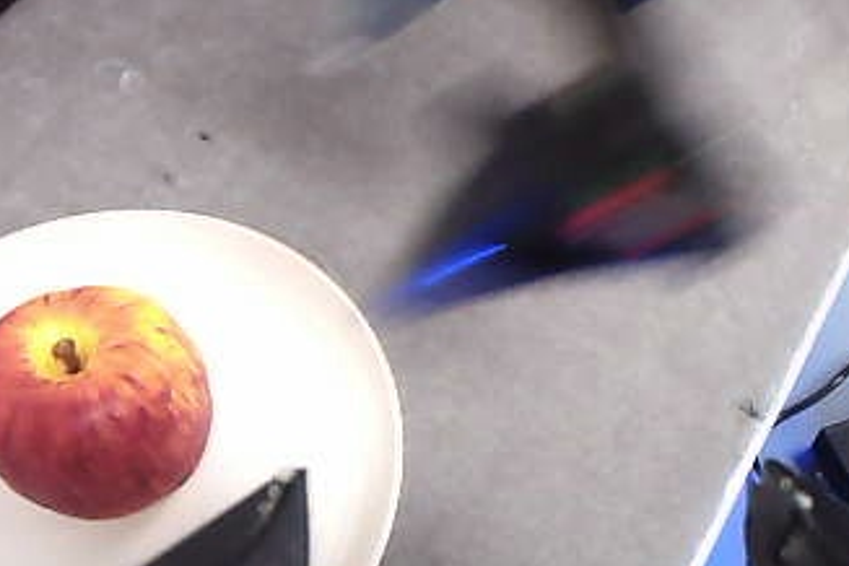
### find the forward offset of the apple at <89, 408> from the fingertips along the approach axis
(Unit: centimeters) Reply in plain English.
About 19.7 cm, forward only.

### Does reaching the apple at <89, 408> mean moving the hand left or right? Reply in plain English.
I'd say left.

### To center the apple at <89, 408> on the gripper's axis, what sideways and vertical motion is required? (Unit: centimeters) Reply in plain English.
Move the gripper 13.1 cm left and 9.0 cm down.

